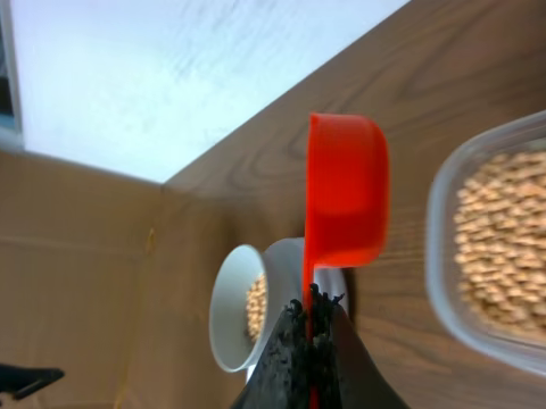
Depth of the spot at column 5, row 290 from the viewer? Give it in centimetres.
Around 92.5 centimetres.
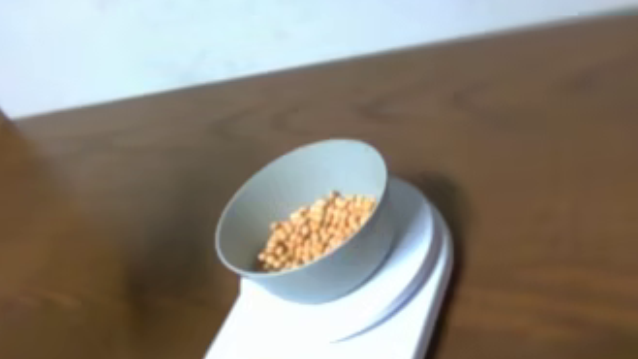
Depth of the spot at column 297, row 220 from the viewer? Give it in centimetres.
Around 44.5 centimetres.
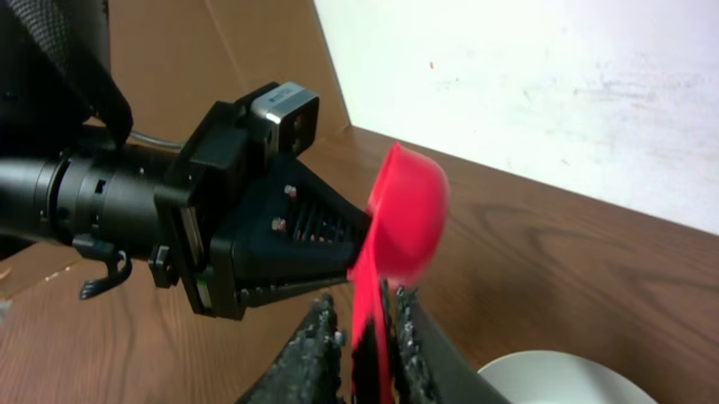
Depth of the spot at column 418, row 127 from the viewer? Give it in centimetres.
Around 73.7 centimetres.
